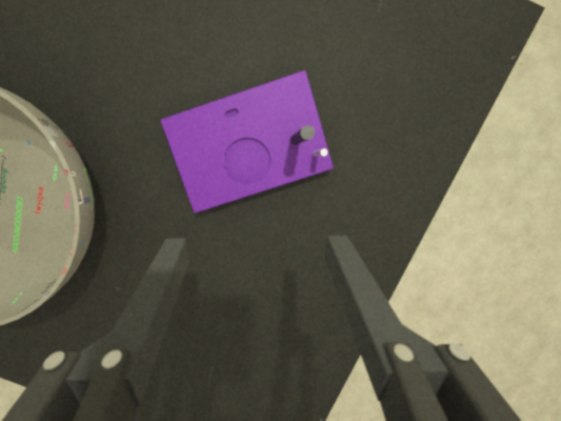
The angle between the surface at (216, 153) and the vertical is 90 degrees.
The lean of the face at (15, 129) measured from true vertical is 61 degrees.
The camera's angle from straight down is 12 degrees.
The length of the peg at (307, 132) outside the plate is 58 mm.
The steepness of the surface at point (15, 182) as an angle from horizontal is 0 degrees.
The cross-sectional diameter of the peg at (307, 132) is 9 mm.
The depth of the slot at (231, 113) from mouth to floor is 4 mm.
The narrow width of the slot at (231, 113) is 6 mm.
